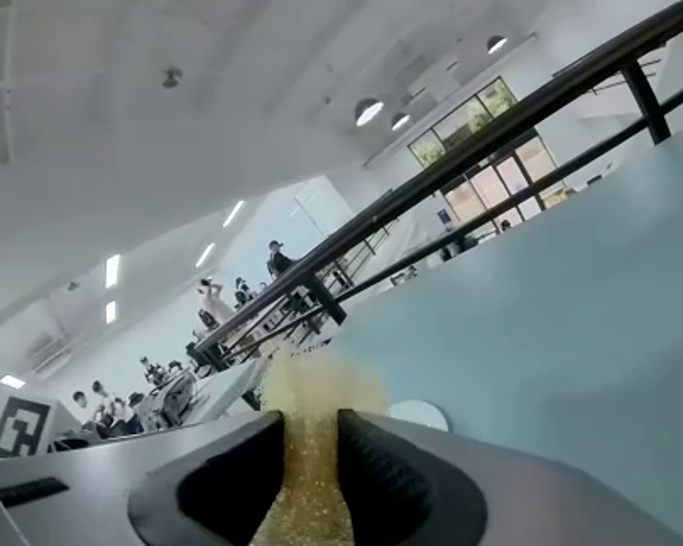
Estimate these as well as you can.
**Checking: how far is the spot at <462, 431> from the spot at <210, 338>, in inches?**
Roughly 76 in in a straight line.

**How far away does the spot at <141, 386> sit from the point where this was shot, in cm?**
404 cm.

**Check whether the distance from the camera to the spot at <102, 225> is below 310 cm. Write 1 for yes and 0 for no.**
1

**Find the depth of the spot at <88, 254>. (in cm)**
Depth: 153 cm.

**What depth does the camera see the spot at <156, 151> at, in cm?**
It's about 223 cm away.

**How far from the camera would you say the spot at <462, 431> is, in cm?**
Close to 28 cm.

